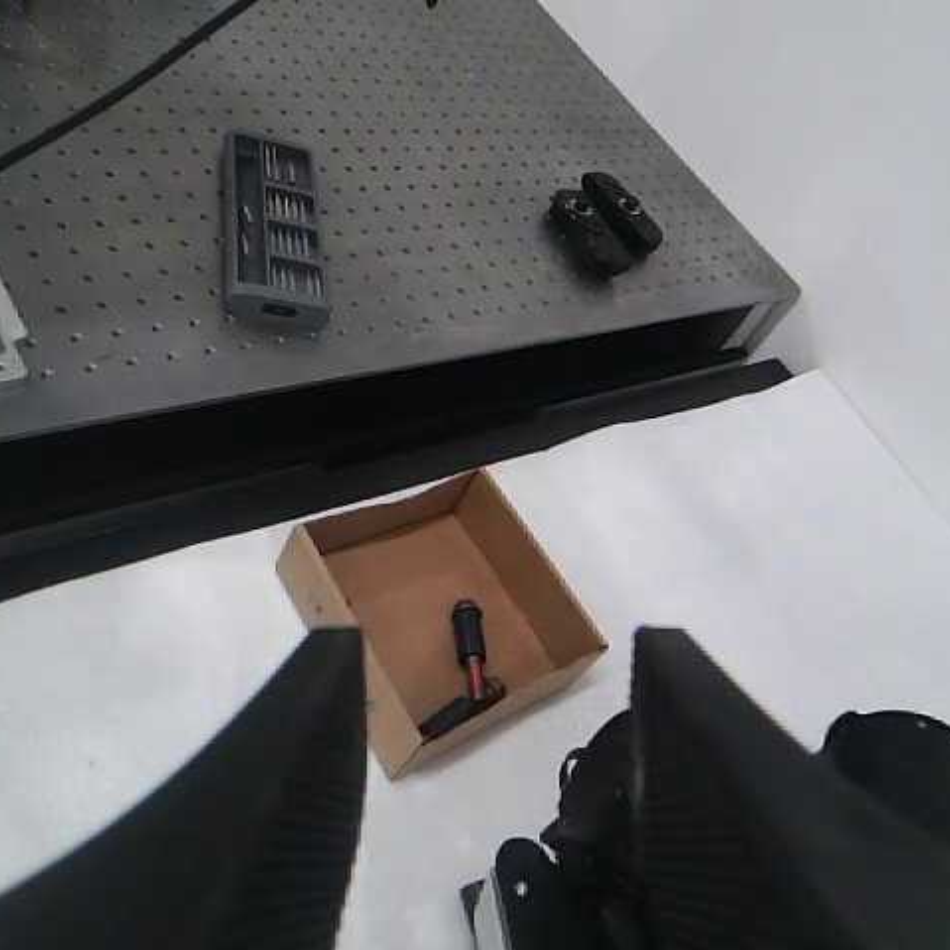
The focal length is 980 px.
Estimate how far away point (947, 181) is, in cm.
84.1
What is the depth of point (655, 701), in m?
0.10
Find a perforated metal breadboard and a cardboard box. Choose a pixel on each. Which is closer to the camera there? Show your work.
Perforated metal breadboard: pixel (449, 118), depth ≈ 90.2 cm
Cardboard box: pixel (387, 570), depth ≈ 62.5 cm
Compare the depths: 62.5 < 90.2
Answer: cardboard box
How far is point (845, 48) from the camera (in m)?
0.88
